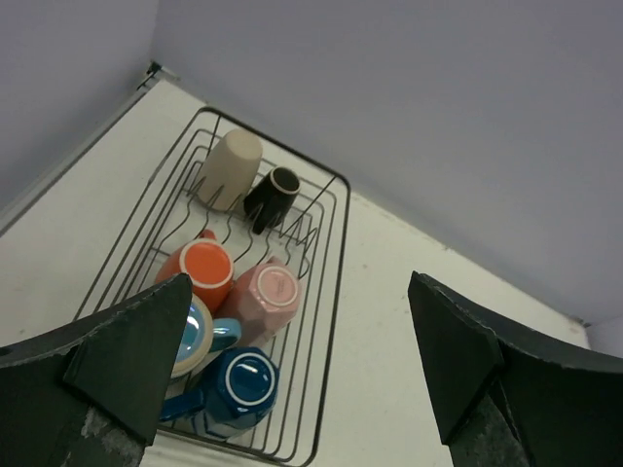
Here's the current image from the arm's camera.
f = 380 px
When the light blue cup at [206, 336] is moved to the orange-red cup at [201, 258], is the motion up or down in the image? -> up
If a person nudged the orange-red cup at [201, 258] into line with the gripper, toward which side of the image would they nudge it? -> right
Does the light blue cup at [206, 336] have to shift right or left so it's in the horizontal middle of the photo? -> right
